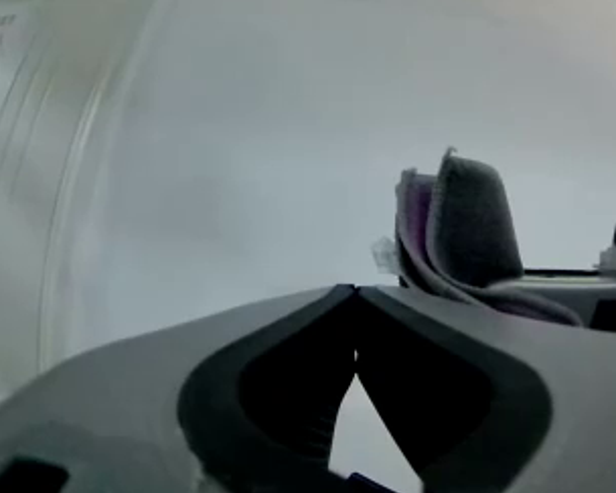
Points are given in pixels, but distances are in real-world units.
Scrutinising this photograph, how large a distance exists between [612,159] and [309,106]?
842 millimetres

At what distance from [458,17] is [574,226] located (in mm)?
632

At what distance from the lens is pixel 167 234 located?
62.8 centimetres

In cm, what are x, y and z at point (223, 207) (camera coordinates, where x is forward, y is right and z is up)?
(61.9, -17.0, 7.2)

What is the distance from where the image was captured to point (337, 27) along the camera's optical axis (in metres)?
0.609

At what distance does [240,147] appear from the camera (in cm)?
61.9

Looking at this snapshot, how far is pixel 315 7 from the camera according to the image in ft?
2.007

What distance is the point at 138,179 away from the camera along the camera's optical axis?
632mm

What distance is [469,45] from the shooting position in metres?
0.593

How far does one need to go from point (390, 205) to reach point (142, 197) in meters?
0.520

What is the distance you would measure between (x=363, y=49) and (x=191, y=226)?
1.828 feet

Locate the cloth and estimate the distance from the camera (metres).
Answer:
(467,224), 0.133 metres

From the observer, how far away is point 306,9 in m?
0.613

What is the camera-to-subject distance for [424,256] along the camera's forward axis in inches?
5.27

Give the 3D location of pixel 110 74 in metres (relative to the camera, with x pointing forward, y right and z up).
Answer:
(0.638, -0.525, 0.394)
